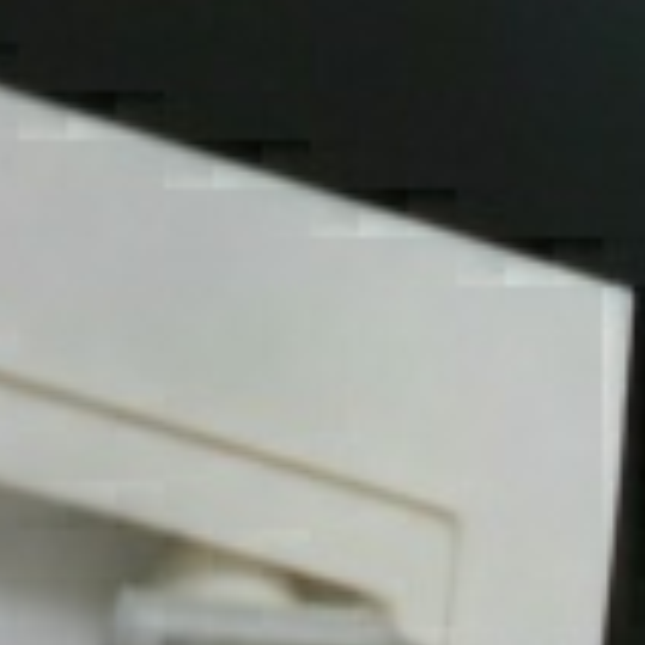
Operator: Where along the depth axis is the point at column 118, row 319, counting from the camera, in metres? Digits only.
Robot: 0.117
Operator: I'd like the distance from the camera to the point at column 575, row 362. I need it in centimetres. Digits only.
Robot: 12.7
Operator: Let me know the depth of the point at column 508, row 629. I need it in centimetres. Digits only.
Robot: 12.7
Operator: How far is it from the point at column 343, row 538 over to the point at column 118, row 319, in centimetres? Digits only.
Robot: 3.2
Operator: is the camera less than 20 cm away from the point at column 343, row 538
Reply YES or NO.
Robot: YES
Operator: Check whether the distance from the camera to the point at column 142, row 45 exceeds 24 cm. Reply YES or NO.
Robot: NO
